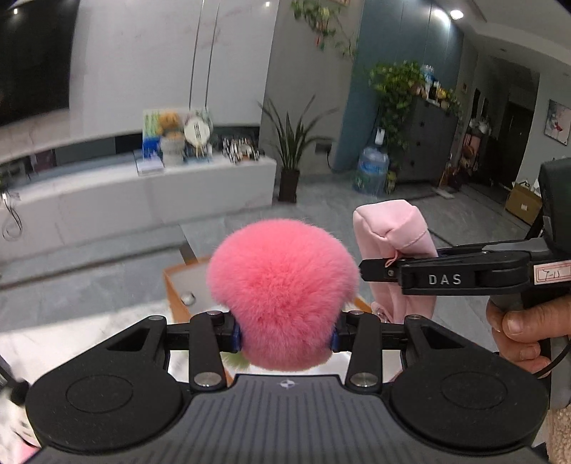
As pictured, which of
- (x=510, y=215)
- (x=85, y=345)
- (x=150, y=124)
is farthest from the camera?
(x=510, y=215)

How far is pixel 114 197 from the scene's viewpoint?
112.5cm

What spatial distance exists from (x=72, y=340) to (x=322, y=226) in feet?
4.750

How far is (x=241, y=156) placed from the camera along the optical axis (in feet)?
4.964

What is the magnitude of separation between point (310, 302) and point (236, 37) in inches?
66.76

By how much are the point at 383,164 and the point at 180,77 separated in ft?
5.316

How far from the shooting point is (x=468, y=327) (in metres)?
1.013

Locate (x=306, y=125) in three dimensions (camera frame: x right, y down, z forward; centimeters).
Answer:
(14.6, -83.8, 185.3)

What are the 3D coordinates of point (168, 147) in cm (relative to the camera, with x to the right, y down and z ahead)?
(-63.0, -48.2, 126.4)

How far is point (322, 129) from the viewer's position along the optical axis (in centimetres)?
197.1

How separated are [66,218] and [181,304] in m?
1.223

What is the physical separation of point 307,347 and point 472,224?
269.0 centimetres

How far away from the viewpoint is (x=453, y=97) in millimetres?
2334

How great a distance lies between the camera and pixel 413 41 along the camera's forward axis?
1929 mm

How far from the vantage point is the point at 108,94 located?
103.0cm

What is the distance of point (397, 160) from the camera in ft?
7.193

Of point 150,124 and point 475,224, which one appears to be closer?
point 150,124

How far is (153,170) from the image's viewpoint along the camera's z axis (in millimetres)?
1242

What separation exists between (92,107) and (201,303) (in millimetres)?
1342

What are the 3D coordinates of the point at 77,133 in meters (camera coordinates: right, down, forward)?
(-1.136, -0.570, 1.030)

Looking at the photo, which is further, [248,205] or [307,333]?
[248,205]

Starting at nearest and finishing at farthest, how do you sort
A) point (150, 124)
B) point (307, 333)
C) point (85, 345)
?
1. point (307, 333)
2. point (85, 345)
3. point (150, 124)

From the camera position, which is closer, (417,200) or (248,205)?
(248,205)
